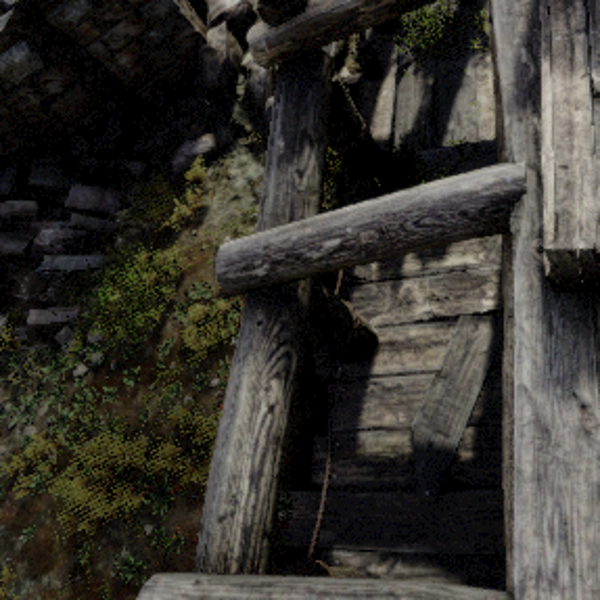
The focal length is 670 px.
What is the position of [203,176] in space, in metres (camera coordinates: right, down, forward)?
(-1.32, -1.80, 9.38)

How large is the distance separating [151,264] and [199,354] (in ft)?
4.56

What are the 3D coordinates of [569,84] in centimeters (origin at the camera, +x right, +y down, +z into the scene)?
(155, -124, 358)

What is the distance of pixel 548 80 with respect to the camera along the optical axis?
3594mm

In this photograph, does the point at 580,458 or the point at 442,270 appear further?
the point at 442,270

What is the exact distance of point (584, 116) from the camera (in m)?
3.46

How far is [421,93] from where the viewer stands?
8125 mm

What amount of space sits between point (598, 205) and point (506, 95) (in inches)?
41.2

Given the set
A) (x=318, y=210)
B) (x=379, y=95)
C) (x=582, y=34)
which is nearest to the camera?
(x=582, y=34)

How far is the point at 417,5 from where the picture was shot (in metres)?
5.06

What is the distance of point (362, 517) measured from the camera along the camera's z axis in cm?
664

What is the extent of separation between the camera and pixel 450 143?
772 centimetres

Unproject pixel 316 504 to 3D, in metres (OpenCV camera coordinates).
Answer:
(0.20, 1.92, 6.95)

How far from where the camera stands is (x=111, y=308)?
28.3 ft

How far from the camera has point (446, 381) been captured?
660 cm

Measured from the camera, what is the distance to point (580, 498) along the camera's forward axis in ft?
9.73

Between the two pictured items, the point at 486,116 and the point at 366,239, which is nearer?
the point at 366,239

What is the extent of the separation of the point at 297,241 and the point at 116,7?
5523 mm

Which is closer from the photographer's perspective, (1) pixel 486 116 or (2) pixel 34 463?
(1) pixel 486 116

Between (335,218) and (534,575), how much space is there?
2398mm

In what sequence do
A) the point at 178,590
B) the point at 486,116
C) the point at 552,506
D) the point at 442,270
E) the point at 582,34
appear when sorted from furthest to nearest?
1. the point at 486,116
2. the point at 442,270
3. the point at 178,590
4. the point at 582,34
5. the point at 552,506

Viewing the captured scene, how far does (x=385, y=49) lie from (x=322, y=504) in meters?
5.79

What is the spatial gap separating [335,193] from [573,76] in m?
4.95
